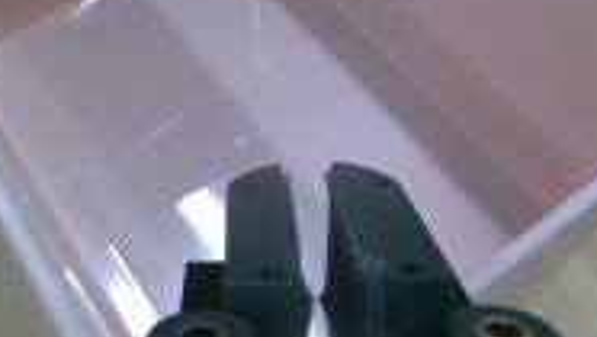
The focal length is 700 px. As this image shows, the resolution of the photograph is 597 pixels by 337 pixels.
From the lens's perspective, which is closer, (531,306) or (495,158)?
(531,306)

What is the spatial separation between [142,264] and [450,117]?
0.416 ft

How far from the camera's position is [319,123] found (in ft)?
0.88

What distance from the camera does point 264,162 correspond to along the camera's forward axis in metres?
0.26

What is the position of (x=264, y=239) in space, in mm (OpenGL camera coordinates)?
(-4, -9, -87)

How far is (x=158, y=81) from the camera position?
280 millimetres

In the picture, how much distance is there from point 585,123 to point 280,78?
0.11 meters

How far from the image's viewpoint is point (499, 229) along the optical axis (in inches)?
9.79

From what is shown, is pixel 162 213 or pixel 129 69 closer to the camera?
pixel 162 213

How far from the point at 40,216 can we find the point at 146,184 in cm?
4.1

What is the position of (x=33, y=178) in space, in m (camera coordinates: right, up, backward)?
(-0.101, -0.004, -0.259)

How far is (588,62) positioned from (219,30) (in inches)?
5.69

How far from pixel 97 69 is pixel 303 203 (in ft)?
0.34

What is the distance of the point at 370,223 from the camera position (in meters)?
0.09

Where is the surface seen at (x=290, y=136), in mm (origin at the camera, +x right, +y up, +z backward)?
(-4, 12, -266)

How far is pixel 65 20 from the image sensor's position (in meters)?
0.30

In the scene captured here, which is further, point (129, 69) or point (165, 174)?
point (129, 69)

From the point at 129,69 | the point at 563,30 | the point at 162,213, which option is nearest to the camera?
the point at 563,30

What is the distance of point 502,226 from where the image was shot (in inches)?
9.80

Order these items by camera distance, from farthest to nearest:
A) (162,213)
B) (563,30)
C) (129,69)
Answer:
(129,69), (162,213), (563,30)

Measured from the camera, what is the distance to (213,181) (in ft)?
0.84

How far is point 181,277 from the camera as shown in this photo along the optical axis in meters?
0.24

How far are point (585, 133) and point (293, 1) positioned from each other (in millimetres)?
131
